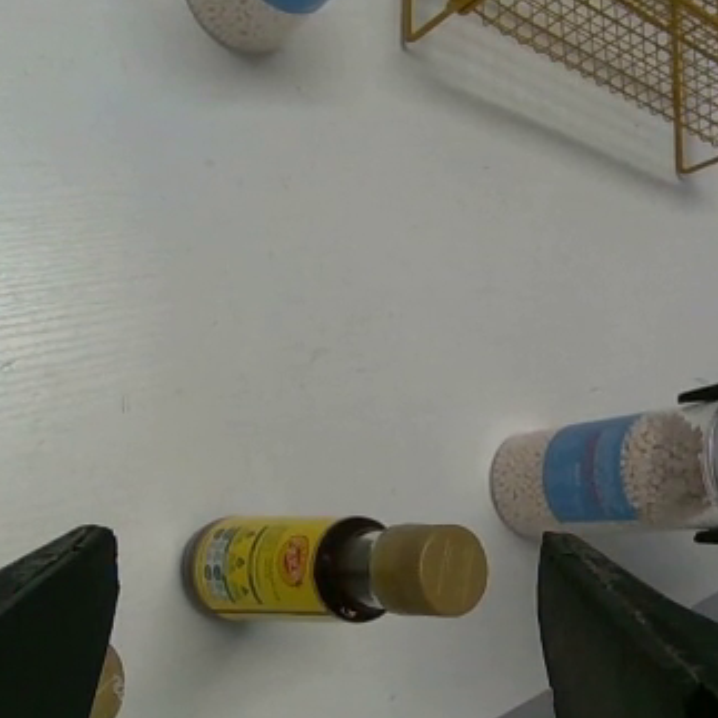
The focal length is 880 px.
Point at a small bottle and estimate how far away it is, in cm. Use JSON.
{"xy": [250, 567], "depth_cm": 32.7}
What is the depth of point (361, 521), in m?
0.303
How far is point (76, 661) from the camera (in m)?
0.129
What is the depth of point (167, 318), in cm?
38.1
